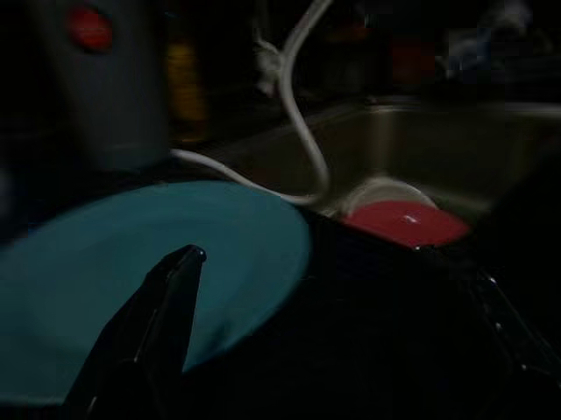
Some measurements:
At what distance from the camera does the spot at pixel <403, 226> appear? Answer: Approx. 585 mm.
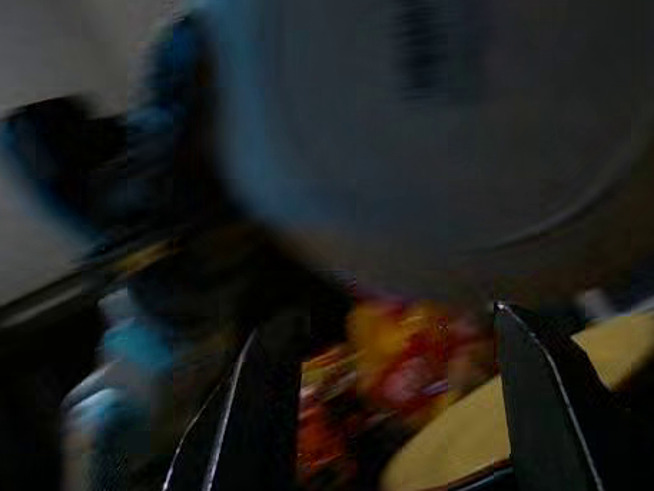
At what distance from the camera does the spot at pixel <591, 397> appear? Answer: Approx. 77 mm.
